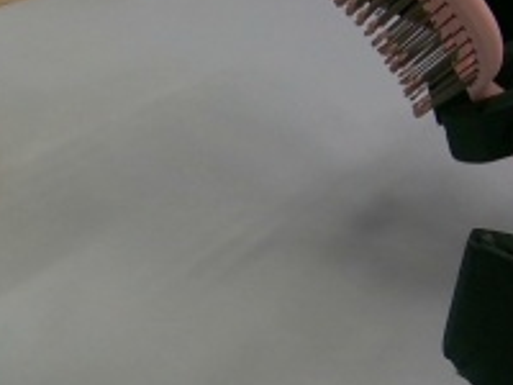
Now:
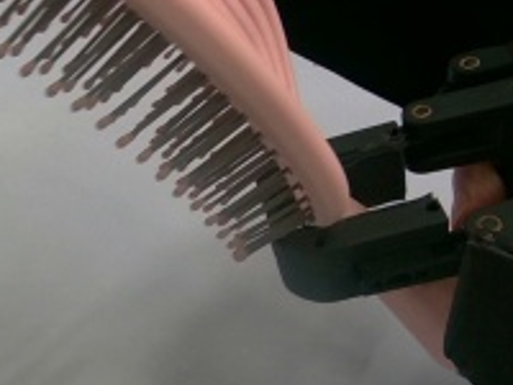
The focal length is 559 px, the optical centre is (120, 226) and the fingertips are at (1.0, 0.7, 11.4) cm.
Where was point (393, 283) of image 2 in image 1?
out of view
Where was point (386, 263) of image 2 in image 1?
out of view
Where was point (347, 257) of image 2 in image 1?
[502, 119]
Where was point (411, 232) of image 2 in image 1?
out of view
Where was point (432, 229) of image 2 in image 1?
out of view
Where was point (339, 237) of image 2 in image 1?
[496, 103]
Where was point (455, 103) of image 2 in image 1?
out of view
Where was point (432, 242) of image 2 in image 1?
out of view
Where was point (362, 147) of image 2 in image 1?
out of view
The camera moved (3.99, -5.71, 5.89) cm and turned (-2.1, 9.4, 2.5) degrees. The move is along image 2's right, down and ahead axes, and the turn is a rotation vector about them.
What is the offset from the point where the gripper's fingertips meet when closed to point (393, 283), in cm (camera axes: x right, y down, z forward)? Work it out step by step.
Same point in image 1: out of view, so can't triangulate
Depth by eye ~ 13.6 cm
Right of the camera = (x - centre x) * depth / focal length = (393 - 120) * 13.6 / 559 = 6.6 cm
Down from the camera = (y - centre y) * depth / focal length = (283 - 226) * 13.6 / 559 = 1.4 cm
Offset = (right, down, depth) - fingertips = (6.6, 1.4, 13.6) - (1.0, 0.7, 11.4) = (5.6, 0.7, 2.2) cm
Would the fingertips close on that exact spot? no
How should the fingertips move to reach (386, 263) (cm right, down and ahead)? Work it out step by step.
Same point in image 1: out of view, so can't triangulate
Depth by eye ~ 13.4 cm
Right of the camera = (x - centre x) * depth / focal length = (386 - 120) * 13.4 / 559 = 6.4 cm
Down from the camera = (y - centre y) * depth / focal length = (263 - 226) * 13.4 / 559 = 0.9 cm
Offset = (right, down, depth) - fingertips = (6.4, 0.9, 13.4) - (1.0, 0.7, 11.4) = (5.4, 0.2, 2.0) cm
Would the fingertips close on that exact spot? no
